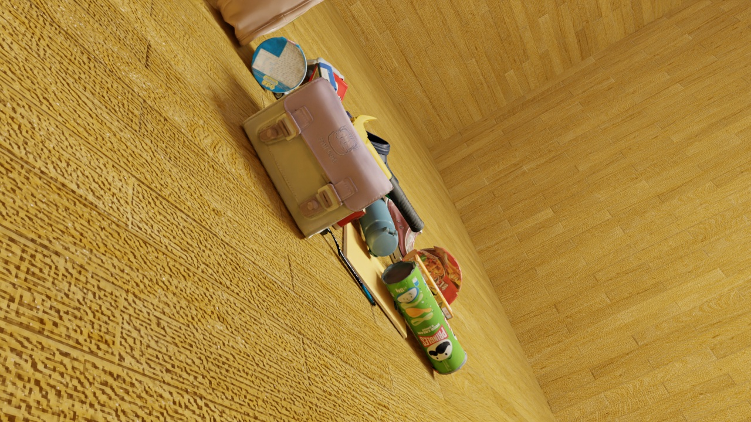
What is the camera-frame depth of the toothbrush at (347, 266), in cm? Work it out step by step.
Edges: (323, 230), (376, 303)
Physical size parallel to the image plane ≈ 14.8 cm
Size in the image = √((376 − 323)² + (303 − 230)²) = 90 px
Focal length ≈ 540 px
Depth = focal length × physical size ÷ size in the image = 540 × 14.8 ÷ 90 = 88.8 cm
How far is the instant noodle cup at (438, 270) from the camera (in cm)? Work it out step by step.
Edges: (410, 251), (457, 296)
Physical size parallel to the image plane ≈ 14.0 cm
Size in the image = √((457 − 410)² + (296 − 251)²) = 65 px
Depth = focal length × physical size ÷ size in the image = 540 × 14.0 ÷ 65 = 116.3 cm
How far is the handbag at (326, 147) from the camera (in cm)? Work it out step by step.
Edges: (283, 97), (352, 214)
Physical size parallel to the image plane ≈ 20.0 cm
Size in the image = √((352 − 283)² + (214 − 97)²) = 136 px
Depth = focal length × physical size ÷ size in the image = 540 × 20.0 ÷ 136 = 79.4 cm
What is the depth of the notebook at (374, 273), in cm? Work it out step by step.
Edges: (342, 230), (407, 329)
Physical size parallel to the image plane ≈ 21.9 cm
Size in the image = √((407 − 342)² + (329 − 230)²) = 118 px
Depth = focal length × physical size ÷ size in the image = 540 × 21.9 ÷ 118 = 100.2 cm
